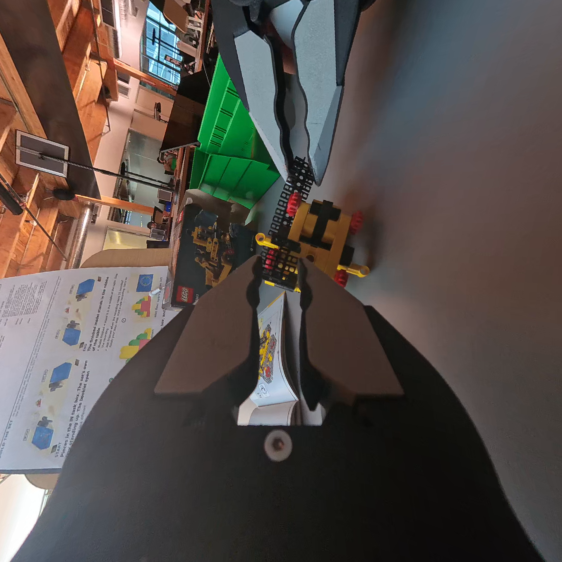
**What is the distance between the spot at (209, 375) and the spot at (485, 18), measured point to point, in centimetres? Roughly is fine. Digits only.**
22

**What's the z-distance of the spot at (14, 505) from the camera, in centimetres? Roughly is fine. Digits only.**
349

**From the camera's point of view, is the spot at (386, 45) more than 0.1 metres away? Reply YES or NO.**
YES

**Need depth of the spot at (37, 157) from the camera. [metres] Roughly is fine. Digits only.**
1.86

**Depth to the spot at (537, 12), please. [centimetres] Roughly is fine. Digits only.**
11

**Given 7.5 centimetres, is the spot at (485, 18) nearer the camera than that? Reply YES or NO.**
NO

